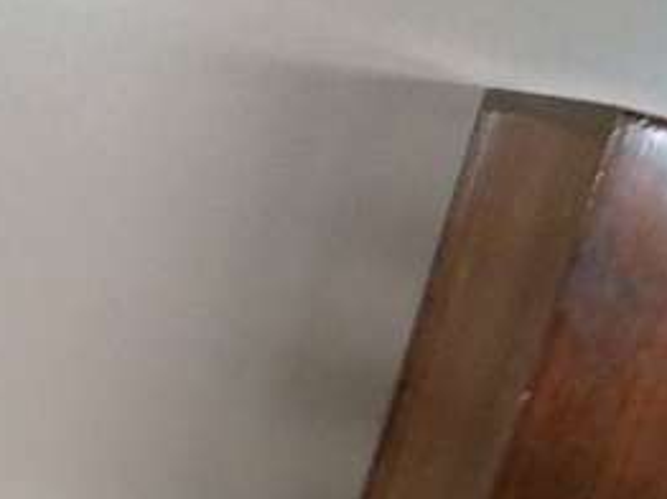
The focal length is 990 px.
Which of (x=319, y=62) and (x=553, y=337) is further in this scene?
(x=319, y=62)

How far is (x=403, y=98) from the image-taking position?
1.891 feet

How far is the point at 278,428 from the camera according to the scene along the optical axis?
23.94 inches

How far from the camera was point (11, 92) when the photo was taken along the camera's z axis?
55.7 cm

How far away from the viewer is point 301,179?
1.903 feet

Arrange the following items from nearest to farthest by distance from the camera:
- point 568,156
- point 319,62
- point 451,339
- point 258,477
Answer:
point 568,156, point 451,339, point 319,62, point 258,477

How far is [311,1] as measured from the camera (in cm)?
56.2

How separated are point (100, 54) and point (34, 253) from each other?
0.409ft

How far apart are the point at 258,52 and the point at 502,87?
14.0cm

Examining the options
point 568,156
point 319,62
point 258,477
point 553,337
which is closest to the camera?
point 553,337

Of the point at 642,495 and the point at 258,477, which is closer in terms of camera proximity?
the point at 642,495

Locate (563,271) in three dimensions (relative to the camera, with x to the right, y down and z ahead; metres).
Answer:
(0.085, 0.008, 0.387)

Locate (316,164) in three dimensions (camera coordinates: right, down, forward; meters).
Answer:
(-0.011, -0.050, 0.579)

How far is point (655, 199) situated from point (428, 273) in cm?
22.8

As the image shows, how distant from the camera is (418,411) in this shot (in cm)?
54.0

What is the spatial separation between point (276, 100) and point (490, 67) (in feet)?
0.40

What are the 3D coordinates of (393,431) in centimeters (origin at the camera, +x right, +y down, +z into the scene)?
(3.3, 10.6, 58.7)

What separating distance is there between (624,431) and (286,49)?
0.29m

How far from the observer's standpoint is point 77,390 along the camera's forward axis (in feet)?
1.95

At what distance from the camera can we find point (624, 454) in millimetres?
398

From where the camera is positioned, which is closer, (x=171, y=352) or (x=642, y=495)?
(x=642, y=495)

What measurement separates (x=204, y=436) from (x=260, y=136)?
188mm

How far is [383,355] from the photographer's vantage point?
60.4cm
